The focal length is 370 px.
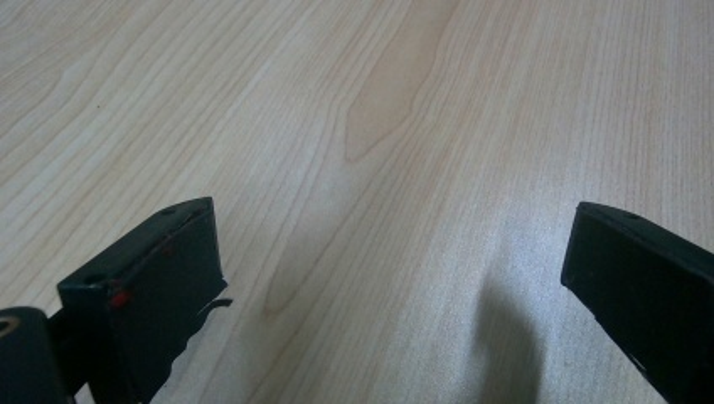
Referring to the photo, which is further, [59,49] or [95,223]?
[59,49]

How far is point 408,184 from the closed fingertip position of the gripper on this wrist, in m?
0.022

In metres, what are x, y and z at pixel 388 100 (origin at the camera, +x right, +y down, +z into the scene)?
(0.013, -0.041, 0.147)

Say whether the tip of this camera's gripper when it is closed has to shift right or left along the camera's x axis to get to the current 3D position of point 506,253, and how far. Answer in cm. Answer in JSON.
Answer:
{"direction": "right", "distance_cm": 3.8}

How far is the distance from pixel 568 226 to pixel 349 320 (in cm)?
7.9

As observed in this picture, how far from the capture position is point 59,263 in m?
0.115

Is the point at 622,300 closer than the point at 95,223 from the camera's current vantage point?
Yes

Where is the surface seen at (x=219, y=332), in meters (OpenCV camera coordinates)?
(-0.040, 0.038, 0.105)

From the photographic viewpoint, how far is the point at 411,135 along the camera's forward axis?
0.456ft

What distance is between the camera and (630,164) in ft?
0.436

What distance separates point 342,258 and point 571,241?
0.208ft

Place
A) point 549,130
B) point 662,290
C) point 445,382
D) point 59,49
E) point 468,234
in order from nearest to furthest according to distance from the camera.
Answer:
point 662,290, point 445,382, point 468,234, point 549,130, point 59,49

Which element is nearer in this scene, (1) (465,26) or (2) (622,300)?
(2) (622,300)

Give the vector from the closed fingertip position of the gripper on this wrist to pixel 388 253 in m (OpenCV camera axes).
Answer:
(0.000, 0.009, 0.003)

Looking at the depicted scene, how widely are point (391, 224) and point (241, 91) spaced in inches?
3.31

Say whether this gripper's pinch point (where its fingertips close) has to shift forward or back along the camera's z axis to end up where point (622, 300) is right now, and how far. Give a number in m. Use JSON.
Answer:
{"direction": "back", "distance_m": 0.040}

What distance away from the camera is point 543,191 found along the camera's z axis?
127 mm

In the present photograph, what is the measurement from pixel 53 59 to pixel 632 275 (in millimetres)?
221

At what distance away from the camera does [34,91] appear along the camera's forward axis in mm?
150

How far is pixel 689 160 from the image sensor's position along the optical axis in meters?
0.134

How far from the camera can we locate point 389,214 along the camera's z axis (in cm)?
12.3

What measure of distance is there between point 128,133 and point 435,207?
4.67 inches

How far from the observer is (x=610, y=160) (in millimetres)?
134

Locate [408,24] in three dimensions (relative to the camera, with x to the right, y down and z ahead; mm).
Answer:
(24, -83, 170)

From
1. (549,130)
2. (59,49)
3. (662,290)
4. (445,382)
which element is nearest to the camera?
(662,290)

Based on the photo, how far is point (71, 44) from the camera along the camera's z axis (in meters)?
0.164

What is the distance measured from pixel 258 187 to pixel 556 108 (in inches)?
4.73
